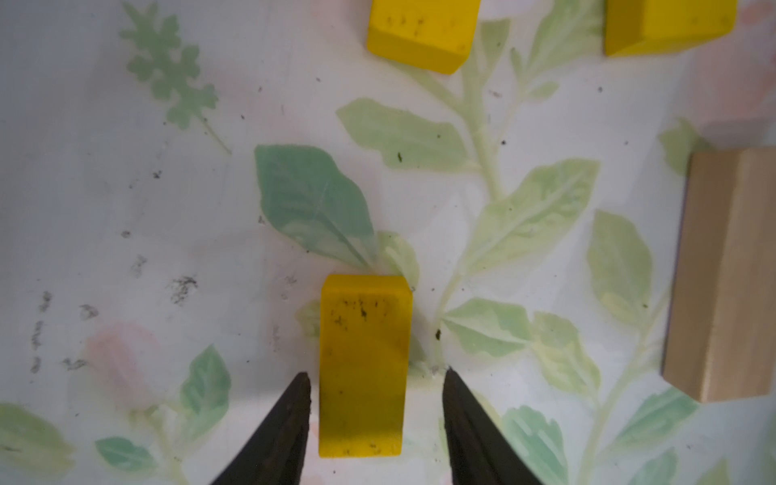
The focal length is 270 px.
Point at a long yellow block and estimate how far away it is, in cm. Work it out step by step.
Pixel: (365, 304)
Opposite edges: (320, 365), (407, 367)
Size in pixels = √((407 − 320)² + (367 − 365)²) = 87 px
Physical size ≈ 2.7 cm
Distance = focal length × physical size ÷ size in pixels = 270 × 2.7 ÷ 87 = 8.4 cm
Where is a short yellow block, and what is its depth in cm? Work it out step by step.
Pixel: (421, 32)
Opposite edges: (369, 25), (473, 38)
Size in pixels = √((473 − 369)² + (38 − 25)²) = 105 px
Physical size ≈ 2.9 cm
Distance = focal length × physical size ÷ size in pixels = 270 × 2.9 ÷ 105 = 7.5 cm
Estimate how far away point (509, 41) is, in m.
0.088
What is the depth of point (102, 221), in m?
0.092
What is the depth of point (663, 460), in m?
0.119
